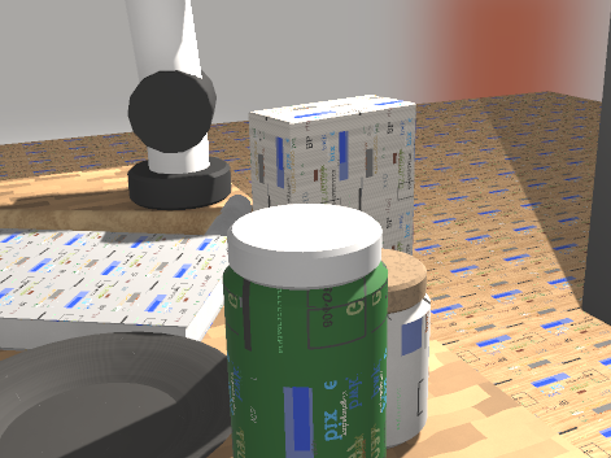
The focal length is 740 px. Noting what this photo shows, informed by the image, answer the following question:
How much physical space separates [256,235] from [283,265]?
23 millimetres

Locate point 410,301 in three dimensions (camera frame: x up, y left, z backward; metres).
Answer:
(-0.037, -0.053, -0.371)

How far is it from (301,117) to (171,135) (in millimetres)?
393

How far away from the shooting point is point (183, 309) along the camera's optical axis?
51.0 cm

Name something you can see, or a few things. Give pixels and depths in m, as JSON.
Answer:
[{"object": "hammer", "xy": [92, 219], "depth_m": 0.707}, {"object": "book", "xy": [46, 289], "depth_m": 0.547}, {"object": "plate", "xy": [87, 418], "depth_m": 0.428}, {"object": "jar", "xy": [306, 357], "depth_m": 0.278}]

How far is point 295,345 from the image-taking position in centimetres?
27.7

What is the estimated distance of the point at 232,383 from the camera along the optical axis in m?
0.304

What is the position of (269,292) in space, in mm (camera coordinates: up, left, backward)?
(-24, 13, -276)

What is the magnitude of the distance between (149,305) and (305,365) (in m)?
0.261

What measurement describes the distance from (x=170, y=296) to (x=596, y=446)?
143.0cm

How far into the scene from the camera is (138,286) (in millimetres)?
549

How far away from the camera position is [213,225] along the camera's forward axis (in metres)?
0.670

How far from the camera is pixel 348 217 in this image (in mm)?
304

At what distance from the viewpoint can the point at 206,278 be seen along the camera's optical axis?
559mm

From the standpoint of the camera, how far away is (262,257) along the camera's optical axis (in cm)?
27.2
